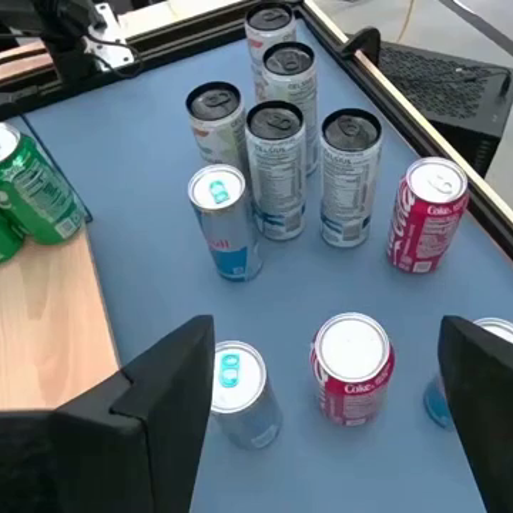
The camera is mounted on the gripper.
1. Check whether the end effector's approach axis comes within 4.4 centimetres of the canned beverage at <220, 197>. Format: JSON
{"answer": false}
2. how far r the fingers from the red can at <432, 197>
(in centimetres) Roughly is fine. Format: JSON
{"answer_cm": 33}
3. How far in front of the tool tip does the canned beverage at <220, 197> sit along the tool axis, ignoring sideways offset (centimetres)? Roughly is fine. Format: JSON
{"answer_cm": 31}
